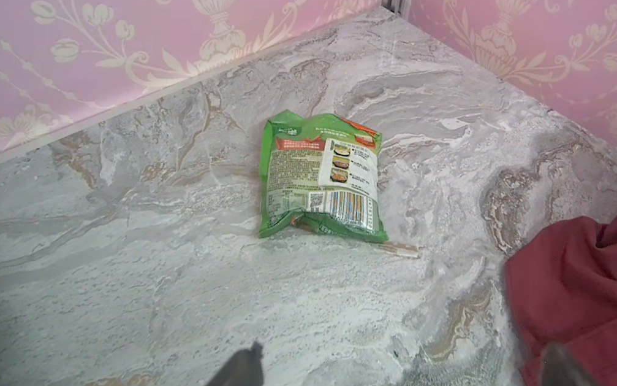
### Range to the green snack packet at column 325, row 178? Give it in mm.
387 mm

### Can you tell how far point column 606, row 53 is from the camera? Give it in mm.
464 mm

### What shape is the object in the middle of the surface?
It is roughly square with slightly puffy sides.

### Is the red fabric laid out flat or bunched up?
The red fabric looks bunched up, with loose folds.

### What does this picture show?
A green printed packet lies on a grey marble-patterned surface, with a dark red cloth at the right and pink floral walls behind.

